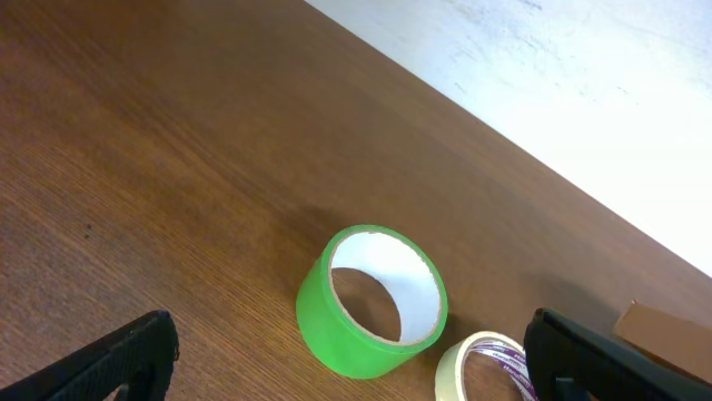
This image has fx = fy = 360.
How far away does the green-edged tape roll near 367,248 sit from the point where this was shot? about 10.3 in
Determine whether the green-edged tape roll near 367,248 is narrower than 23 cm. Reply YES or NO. YES
